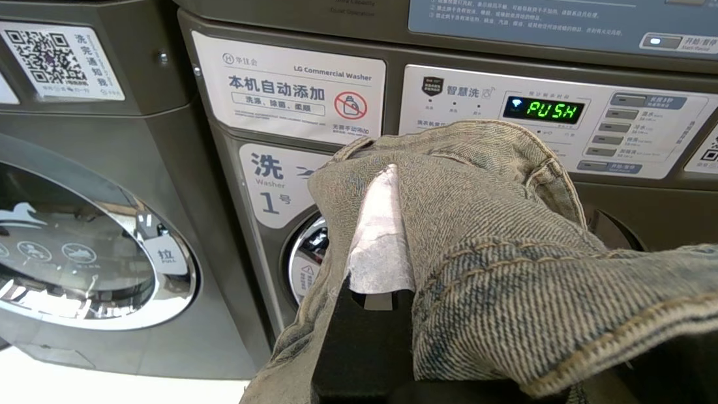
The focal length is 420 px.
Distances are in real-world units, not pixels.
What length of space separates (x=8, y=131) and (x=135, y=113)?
168 mm

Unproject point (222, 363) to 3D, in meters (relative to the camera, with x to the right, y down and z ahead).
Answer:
(-0.325, 0.386, 1.041)

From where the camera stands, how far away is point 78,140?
53.6 centimetres

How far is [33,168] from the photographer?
1.922 ft

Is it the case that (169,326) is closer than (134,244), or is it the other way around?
(134,244)

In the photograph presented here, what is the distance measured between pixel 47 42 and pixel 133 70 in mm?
79

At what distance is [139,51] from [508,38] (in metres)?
0.37

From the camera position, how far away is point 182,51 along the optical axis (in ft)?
1.56

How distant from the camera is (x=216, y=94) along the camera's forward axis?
449 mm

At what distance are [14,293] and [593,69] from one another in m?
1.03

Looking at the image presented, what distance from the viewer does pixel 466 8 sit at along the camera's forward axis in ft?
1.07

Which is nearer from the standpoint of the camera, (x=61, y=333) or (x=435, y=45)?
(x=435, y=45)

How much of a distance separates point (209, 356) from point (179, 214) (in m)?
0.52

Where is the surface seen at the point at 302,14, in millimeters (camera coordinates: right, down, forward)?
(-46, -157, 354)

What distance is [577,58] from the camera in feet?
1.12

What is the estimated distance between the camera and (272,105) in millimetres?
435

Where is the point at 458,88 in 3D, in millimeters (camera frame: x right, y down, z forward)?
(89, -102, 378)

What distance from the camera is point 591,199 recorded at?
1.525 feet

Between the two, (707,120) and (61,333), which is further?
(61,333)

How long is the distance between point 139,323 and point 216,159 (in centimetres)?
47.8

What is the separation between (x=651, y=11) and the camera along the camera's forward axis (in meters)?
0.31

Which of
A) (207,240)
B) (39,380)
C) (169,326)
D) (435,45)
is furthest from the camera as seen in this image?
(39,380)

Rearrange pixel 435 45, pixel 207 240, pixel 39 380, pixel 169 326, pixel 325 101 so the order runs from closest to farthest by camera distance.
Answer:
pixel 435 45 → pixel 325 101 → pixel 207 240 → pixel 169 326 → pixel 39 380
